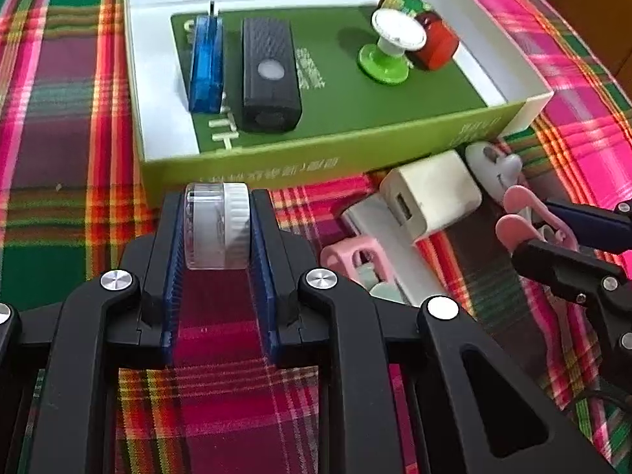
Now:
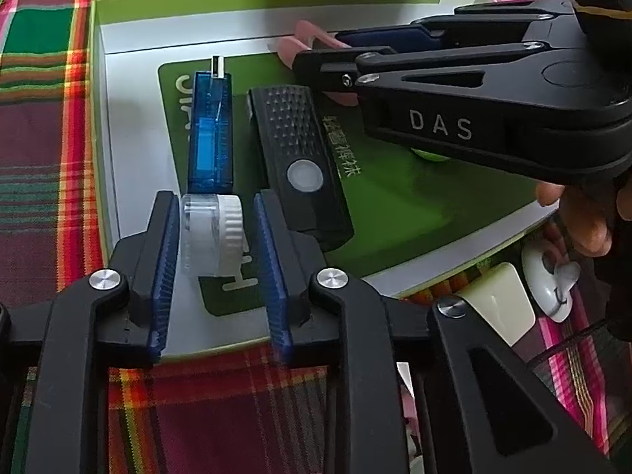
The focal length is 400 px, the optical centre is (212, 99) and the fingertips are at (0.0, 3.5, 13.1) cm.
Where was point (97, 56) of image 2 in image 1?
[124, 6]
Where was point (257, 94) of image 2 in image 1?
[246, 22]
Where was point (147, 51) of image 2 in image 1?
[163, 5]
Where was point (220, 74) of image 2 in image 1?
[215, 13]
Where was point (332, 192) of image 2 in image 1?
[291, 83]
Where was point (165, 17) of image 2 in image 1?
out of view
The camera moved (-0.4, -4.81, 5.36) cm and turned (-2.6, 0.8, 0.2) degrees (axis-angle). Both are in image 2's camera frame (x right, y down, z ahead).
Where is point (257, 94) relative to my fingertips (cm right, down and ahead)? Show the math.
Match in image 1: (246, 22)
Lens distortion: small
Without the rotation = (246, 22) rotated by (2.6, -0.8, -0.2) degrees = (240, 3)
Parallax in y = 3 − 94 = -91 px
Pixels from centre = 3 − 99 = -96 px
Depth = (focal length × move down − pixels from centre × move ahead) ÷ parallax = (400 × (-4.81) − (-96) × 5.36) ÷ (-91) = (-1924 − (-514.56)) ÷ (-91) = -1409.44 ÷ (-91) = 15.5 cm
Right of the camera = (x − centre x) × depth ÷ focal length = (257 − 212) × 15.5 ÷ 400 = 1.7 cm
Down from the camera = (y − centre y) × depth ÷ focal length = (94 − 99) × 15.5 ÷ 400 = -0.2 cm
From the fingertips = (right, down, depth) − fingertips = (1.7, -0.2, 15.5) − (0.0, 3.5, 13.1) = (1.7, -3.7, 2.4) cm
Between the fingers? no
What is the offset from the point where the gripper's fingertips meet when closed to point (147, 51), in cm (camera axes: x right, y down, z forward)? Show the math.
Match in image 1: (163, 5)
Lens distortion: small
Without the rotation = (163, 5) rotated by (2.6, -0.8, -0.2) degrees = (156, -14)
Parallax in y = -14 − 51 = -65 px
Pixels from centre = -14 − 99 = -113 px
Depth = (focal length × move down − pixels from centre × move ahead) ÷ parallax = (400 × (-4.81) − (-113) × 5.36) ÷ (-65) = (-1924 − (-605.68)) ÷ (-65) = -1318.32 ÷ (-65) = 20.3 cm
Right of the camera = (x − centre x) × depth ÷ focal length = (147 − 212) × 20.3 ÷ 400 = -3.3 cm
Down from the camera = (y − centre y) × depth ÷ focal length = (51 − 99) × 20.3 ÷ 400 = -2.4 cm
From the fingertips = (right, down, depth) − fingertips = (-3.3, -2.4, 20.3) − (0.0, 3.5, 13.1) = (-3.3, -5.9, 7.2) cm
Between the fingers? no
